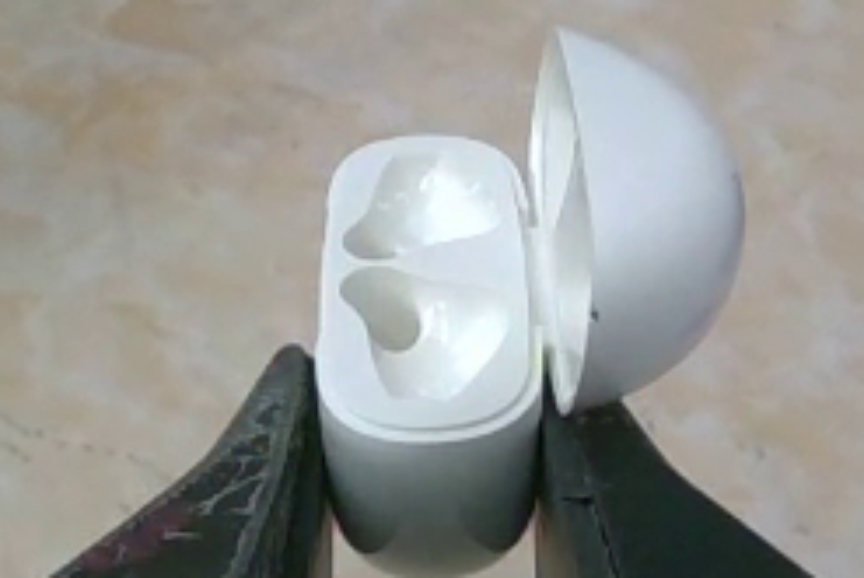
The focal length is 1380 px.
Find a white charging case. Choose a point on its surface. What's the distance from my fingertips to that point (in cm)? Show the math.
Where the fingertips would meet: pixel (458, 380), depth ≈ 14.9 cm
White charging case: pixel (480, 285), depth ≈ 12.9 cm
Forward = object depth − fingertip depth = 12.9 − 14.9 = -2.0 cm
Right of the fingertips ≈ 0.3 cm
Down from the fingertips ≈ -1.2 cm
Total distance = √(forward² + right² + down²) = √((-2.0)² + 0.3² + (-1.2)²) = 2.4 cm
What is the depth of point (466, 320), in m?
0.127
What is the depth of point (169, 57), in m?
0.428
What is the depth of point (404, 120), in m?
0.408
